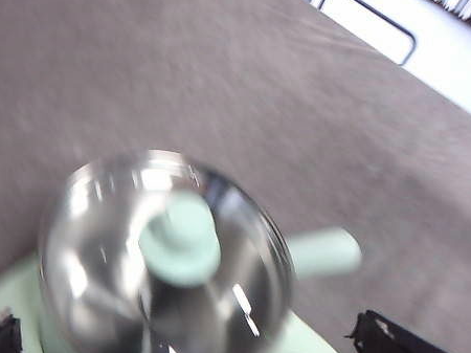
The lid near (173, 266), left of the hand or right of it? Left
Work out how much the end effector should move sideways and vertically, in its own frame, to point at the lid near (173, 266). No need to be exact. 0.01 metres left, 0.05 metres down
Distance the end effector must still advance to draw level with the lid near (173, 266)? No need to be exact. 0.14 metres
